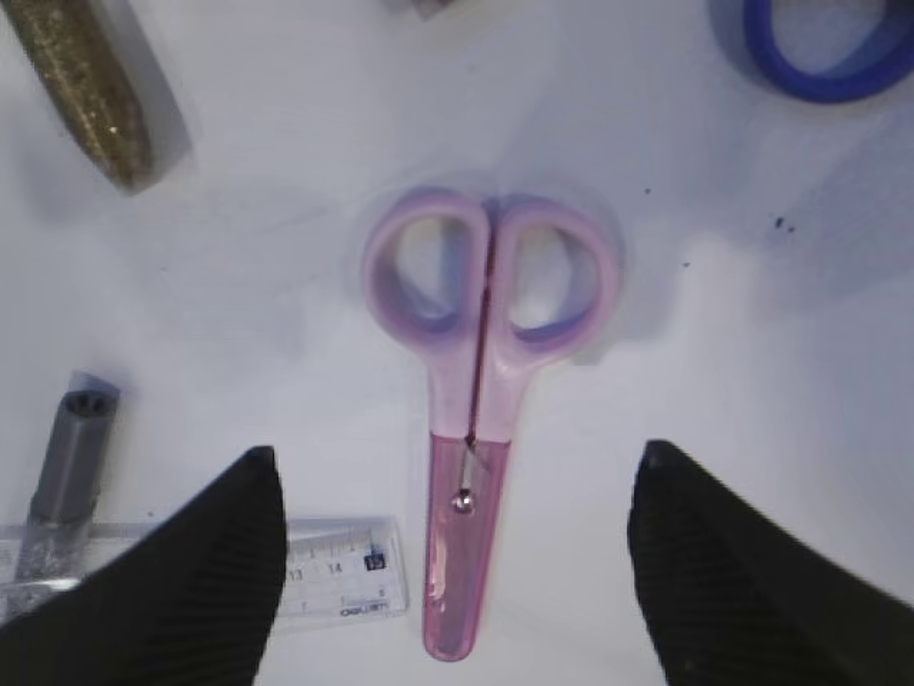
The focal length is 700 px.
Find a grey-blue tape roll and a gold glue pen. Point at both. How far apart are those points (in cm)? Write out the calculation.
Grey-blue tape roll: at (829, 49), depth: about 12.6 cm
Gold glue pen: at (86, 86), depth: about 12.9 cm
Gap in the image plane: about 13.4 cm
Depth gap = 12.9 - 12.6 = 0.3 cm
Total distance = sqrt(gap in the image plane^2 + depth gap^2) = sqrt(13.4^2 + 0.3^2) = 13.4 cm
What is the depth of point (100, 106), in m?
0.130
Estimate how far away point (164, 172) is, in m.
0.146
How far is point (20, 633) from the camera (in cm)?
6.9
